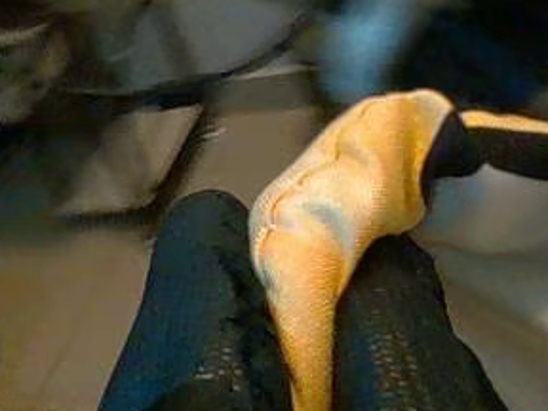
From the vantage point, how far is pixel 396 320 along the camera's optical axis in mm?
69

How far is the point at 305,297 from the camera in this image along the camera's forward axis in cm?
6.9

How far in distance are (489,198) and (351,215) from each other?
26mm

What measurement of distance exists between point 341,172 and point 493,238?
2.8cm

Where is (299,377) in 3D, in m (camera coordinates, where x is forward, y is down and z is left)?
(0.067, 0.015, -0.002)

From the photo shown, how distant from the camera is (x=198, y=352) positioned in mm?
63

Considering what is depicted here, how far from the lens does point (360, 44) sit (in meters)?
0.20

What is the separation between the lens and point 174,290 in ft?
0.23

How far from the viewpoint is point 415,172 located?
0.08 meters

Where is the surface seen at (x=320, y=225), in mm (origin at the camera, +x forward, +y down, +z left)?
(73, 2, -4)

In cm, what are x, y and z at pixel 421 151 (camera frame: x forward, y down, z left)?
(8.4, -0.6, -1.6)

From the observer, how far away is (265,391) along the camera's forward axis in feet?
0.20

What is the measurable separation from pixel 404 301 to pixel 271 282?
0.01 meters

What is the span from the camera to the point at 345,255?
0.07 metres

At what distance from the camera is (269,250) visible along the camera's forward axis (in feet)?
0.23
